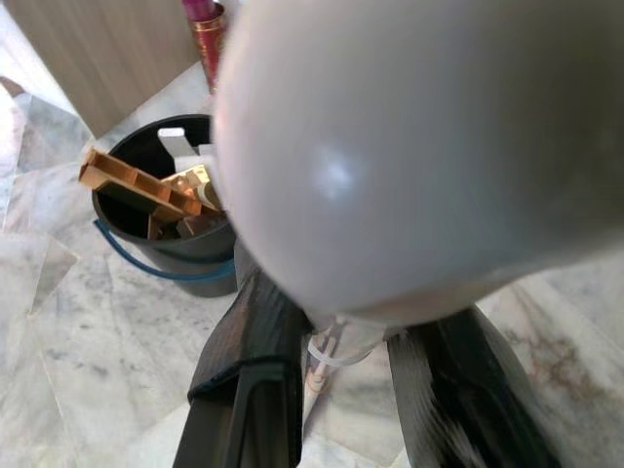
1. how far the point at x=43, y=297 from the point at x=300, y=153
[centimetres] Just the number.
103.3
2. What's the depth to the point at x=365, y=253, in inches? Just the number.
2.6
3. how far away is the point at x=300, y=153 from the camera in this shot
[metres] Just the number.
0.062
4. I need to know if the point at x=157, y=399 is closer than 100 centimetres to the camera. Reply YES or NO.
YES
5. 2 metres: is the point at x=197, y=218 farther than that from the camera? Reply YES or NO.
NO
